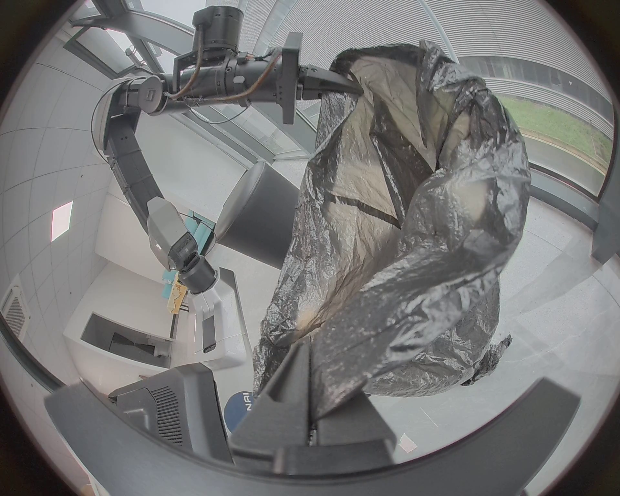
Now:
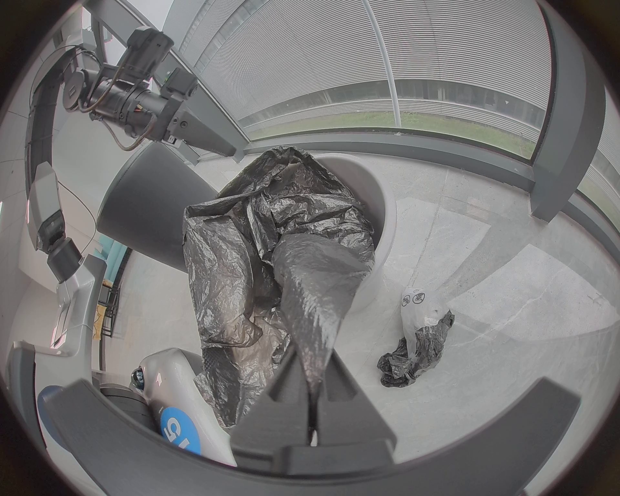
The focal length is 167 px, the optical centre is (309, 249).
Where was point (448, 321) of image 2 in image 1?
[506, 342]
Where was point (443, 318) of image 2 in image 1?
[504, 340]
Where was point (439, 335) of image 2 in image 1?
[498, 352]
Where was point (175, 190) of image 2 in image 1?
[291, 210]
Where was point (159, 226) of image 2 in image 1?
[277, 241]
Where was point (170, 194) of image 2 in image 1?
[287, 214]
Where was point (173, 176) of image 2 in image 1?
[287, 198]
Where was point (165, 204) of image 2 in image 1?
[284, 223]
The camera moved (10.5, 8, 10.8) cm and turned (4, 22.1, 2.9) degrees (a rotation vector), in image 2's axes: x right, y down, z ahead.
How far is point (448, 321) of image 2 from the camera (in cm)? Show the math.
Same point in image 1: (506, 342)
Lens distortion: too large to triangulate
Depth: about 21.1 cm
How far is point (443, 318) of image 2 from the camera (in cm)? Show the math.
Same point in image 1: (504, 340)
Lens distortion: too large to triangulate
Depth: about 21.0 cm
